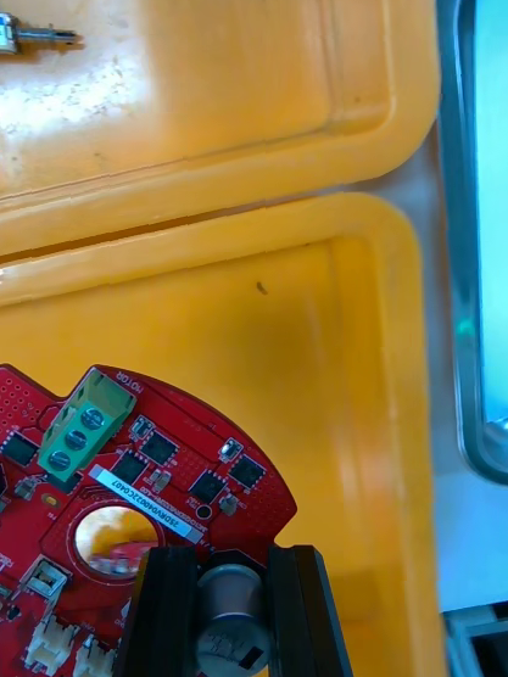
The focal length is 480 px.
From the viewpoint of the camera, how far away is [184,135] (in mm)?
217

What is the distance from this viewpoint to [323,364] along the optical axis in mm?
262

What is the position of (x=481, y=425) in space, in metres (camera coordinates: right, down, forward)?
(0.127, 0.049, 0.272)

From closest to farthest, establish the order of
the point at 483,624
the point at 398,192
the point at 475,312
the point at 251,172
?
1. the point at 251,172
2. the point at 398,192
3. the point at 475,312
4. the point at 483,624

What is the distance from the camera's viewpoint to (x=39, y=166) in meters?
0.217

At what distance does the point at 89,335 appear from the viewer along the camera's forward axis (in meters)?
0.247

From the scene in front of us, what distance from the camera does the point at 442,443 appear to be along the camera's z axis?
0.284 meters

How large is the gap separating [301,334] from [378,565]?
0.528 feet

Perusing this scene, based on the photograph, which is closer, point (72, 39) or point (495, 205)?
point (72, 39)

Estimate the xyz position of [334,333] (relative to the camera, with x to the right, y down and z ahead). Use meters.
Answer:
(0.042, -0.003, 0.255)

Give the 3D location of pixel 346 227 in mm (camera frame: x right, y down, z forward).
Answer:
(33, -40, 172)

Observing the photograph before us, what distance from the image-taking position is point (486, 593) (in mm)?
327

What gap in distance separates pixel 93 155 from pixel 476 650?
39.8 cm

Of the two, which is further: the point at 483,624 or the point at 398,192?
the point at 483,624

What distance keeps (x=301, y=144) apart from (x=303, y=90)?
2.44 inches

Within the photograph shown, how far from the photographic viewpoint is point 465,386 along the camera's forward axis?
26.2 centimetres

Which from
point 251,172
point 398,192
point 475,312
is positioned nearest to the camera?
point 251,172

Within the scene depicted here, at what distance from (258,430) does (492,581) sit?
0.648 feet

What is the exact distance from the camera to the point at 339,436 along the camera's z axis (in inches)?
10.96

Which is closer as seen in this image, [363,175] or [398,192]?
[363,175]

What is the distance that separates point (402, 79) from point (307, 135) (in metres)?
0.070

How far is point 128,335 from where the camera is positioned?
249 millimetres

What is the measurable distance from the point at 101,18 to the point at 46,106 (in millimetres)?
44
